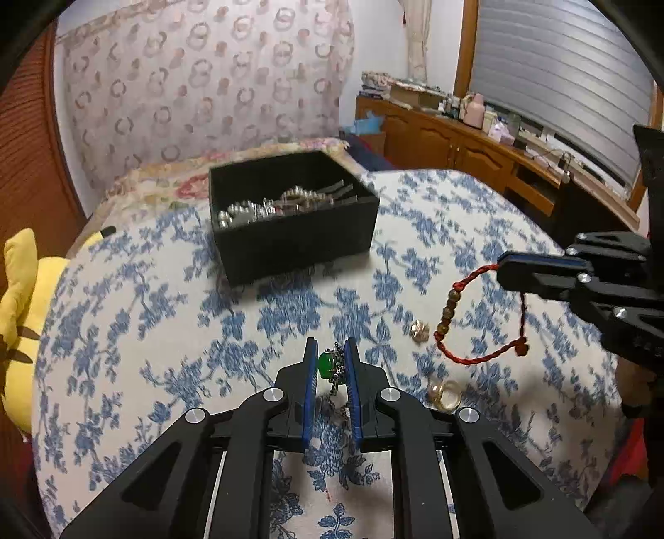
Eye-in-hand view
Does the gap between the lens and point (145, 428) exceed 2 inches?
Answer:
Yes.
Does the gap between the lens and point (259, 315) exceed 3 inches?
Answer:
Yes.
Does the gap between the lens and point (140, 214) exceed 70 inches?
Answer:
No.
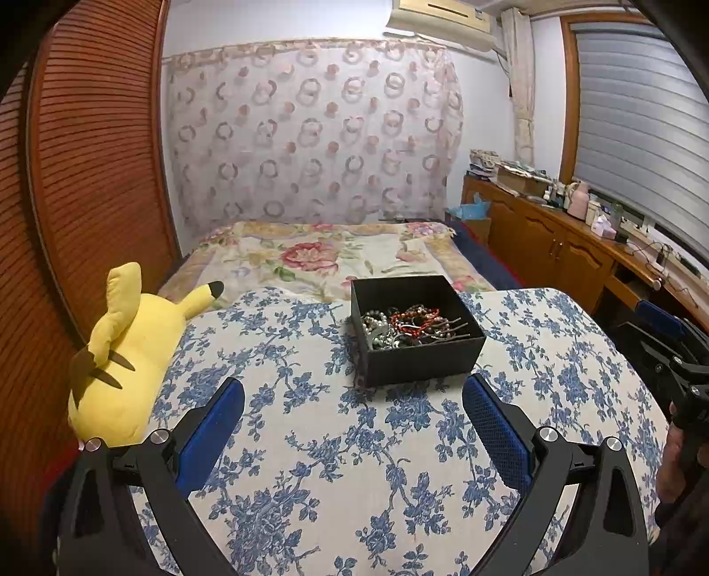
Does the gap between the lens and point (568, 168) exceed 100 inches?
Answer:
No.
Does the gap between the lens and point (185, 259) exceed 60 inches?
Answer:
No.
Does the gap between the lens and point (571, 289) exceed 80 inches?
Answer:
No.
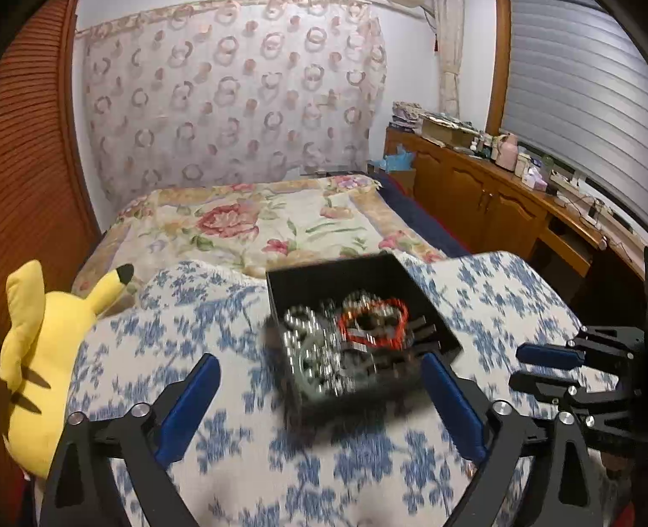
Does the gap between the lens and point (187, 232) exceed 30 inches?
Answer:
Yes.
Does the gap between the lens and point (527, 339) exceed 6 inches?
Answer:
Yes.
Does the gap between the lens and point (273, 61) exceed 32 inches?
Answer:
Yes.
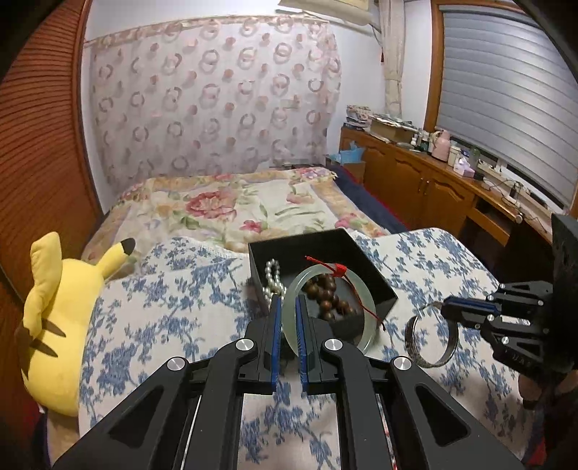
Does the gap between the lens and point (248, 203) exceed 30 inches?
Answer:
Yes.
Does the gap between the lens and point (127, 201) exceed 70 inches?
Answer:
No.
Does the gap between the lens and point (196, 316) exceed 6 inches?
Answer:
Yes.
